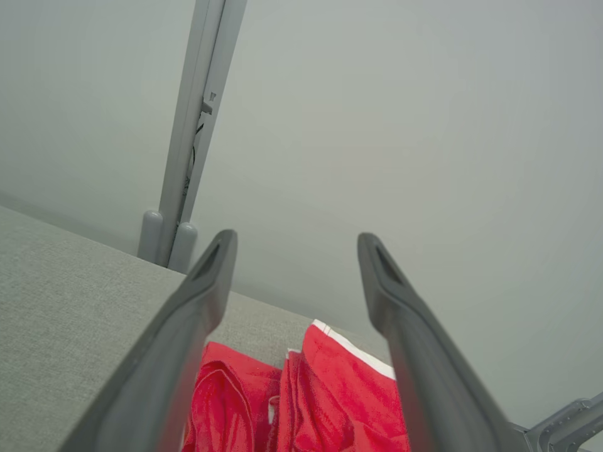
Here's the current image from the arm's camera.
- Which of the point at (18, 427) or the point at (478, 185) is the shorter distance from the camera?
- the point at (18, 427)
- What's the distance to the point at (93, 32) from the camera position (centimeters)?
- about 44.7 cm
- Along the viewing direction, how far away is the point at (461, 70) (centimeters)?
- about 42.9 cm
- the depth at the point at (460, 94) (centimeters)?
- about 44.6 cm
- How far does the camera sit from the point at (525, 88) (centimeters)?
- about 43.1 cm
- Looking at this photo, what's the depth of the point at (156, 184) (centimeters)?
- about 57.2 cm
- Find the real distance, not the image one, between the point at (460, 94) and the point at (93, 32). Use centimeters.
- about 55.7 cm
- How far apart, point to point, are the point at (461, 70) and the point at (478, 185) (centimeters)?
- about 18.7 cm
